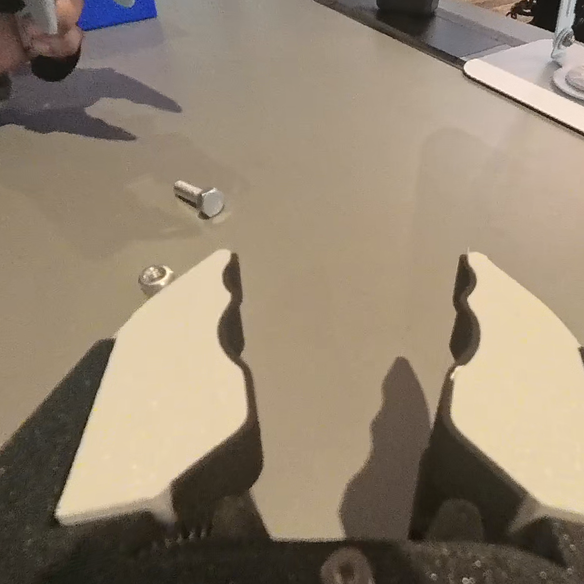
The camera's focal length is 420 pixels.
**Question:** How far do you reckon the point at <327, 451> is from the bolt at <200, 198>? [metres] A rough figure will do. Answer in JSON.
**Answer:** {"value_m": 0.17}

**Question:** Please tell me the depth of the table at <393, 134> as seen from the camera. [metres] A rough figure will do. Answer in JSON.
**Answer:** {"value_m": 0.34}

**Question:** distance the point at <271, 103> and the table at <393, 134>
[metres] A rough figure will do. Answer in JSON.
**Answer:** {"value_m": 0.12}

**Question:** Tell me which of the point at <327, 451> and the bolt at <200, 198> is more distant from the lens. Answer in JSON.
**Answer:** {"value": "bolt at <200, 198>"}

**Question:** Find the distance between the point at <258, 39> and the point at <234, 224>. [metres] A rough figure will do. Answer in JSON.
**Answer:** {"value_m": 0.32}

